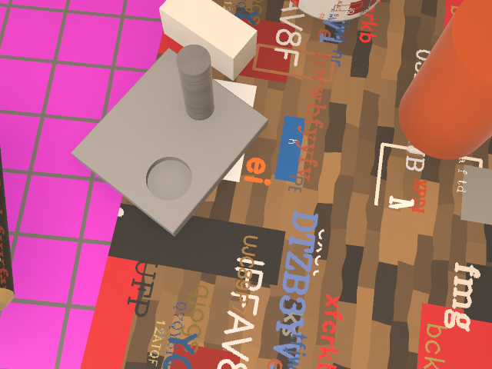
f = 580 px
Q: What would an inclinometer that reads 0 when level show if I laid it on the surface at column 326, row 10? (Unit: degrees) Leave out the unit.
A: 90
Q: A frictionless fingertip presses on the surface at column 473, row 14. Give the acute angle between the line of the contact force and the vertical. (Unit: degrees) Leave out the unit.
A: 0
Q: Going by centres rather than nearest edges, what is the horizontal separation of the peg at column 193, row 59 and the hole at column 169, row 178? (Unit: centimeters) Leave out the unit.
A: 4.5
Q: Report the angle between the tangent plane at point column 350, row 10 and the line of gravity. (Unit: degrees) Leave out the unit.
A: 0
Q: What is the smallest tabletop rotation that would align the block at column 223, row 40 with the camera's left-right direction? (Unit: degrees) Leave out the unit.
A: 37
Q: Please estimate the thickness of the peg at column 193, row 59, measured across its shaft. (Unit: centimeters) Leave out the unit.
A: 1.6
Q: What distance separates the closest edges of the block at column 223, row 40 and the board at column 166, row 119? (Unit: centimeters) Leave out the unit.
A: 0.9
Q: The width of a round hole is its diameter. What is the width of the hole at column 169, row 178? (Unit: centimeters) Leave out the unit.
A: 2.5
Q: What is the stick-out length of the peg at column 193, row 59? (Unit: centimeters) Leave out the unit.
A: 5.3
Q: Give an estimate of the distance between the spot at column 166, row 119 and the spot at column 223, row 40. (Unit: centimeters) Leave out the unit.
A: 5.4
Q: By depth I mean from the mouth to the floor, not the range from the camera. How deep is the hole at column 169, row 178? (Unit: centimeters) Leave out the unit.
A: 0.5
